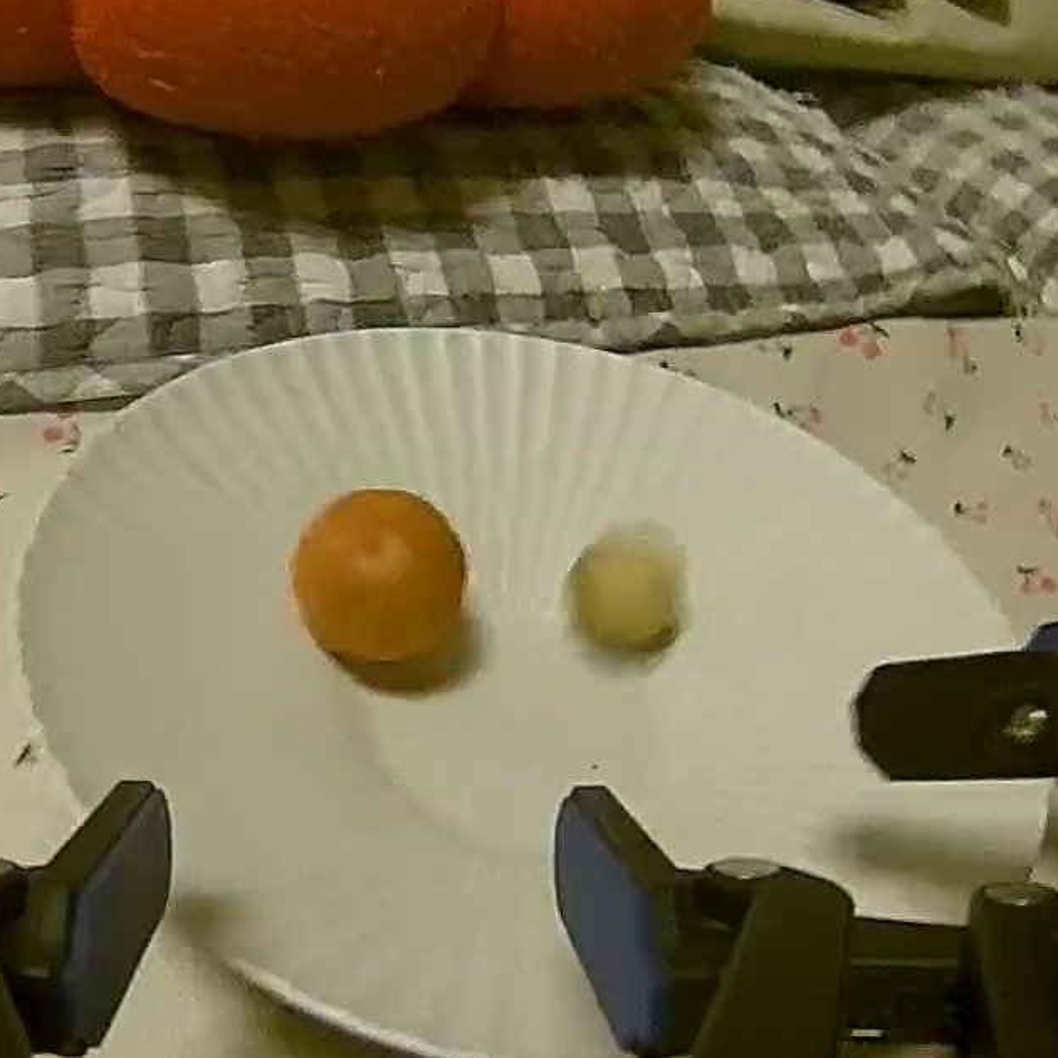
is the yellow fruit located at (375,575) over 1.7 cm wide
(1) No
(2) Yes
2
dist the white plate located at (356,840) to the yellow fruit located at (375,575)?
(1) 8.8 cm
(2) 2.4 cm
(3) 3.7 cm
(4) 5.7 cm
4
